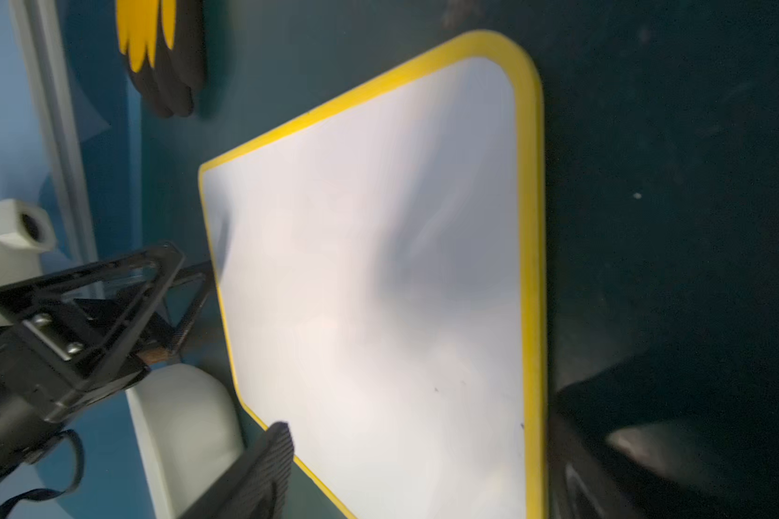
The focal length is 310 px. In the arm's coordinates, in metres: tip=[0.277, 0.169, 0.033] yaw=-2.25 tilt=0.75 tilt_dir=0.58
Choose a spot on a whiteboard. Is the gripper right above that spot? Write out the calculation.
Whiteboard: pixel (375, 218)
Going straight down, the gripper lands at: (464, 397)
Gap right in the image: about -0.044 m
Gap up in the image: about 0.059 m
Image right, in the arm's axes = (cos(yaw), sin(yaw)) = (cos(-2.25), sin(-2.25)) = (-0.628, -0.778)
Image up, in the arm's axes = (-sin(yaw), cos(yaw)) = (0.778, -0.628)
Move = gap right * image right + gap up * image up = -0.044 * (-0.628, -0.778) + 0.059 * (0.778, -0.628) = (0.074, -0.003) m
Goal = tip + move = (0.277, 0.169) + (0.074, -0.003) = (0.351, 0.166) m
Distance to move = sqrt(0.074^2 + (-0.003)^2) = 0.074 m
Lined up (within 0.02 m)? 0.074 >= 0.02, so no
